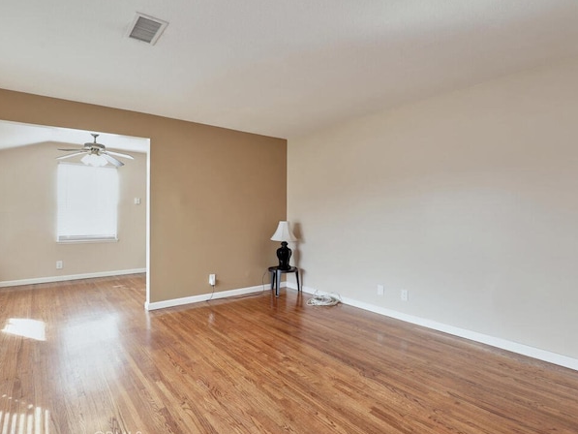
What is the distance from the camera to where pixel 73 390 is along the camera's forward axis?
228cm

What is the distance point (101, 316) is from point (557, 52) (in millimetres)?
5277

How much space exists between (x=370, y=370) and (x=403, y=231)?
1.77 meters

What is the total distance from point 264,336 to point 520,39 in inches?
131

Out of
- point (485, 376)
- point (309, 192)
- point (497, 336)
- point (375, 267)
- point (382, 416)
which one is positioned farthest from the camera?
point (309, 192)

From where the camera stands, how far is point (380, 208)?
161 inches

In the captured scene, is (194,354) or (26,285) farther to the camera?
(26,285)

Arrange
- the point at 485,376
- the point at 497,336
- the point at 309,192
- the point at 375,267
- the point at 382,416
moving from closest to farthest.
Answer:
the point at 382,416 → the point at 485,376 → the point at 497,336 → the point at 375,267 → the point at 309,192

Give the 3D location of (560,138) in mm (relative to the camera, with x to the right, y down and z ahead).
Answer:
(2283, -665, 2704)

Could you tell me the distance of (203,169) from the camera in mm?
4643

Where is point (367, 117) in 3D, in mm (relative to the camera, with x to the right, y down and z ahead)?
(1036, -1311, 4232)

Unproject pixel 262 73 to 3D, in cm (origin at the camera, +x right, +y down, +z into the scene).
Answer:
(-24, -132, 293)

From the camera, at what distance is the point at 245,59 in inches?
105

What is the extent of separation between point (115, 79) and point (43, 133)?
108 inches

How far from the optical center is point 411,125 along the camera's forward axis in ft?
12.3

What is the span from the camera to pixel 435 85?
3211 mm

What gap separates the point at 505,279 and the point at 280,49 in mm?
2862

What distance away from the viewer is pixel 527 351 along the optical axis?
2.88m

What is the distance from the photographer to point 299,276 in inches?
210

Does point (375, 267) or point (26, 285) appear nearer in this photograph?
point (375, 267)

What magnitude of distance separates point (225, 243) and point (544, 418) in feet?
12.9

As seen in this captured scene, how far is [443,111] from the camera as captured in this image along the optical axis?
3.46m

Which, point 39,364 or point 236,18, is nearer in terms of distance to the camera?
point 236,18
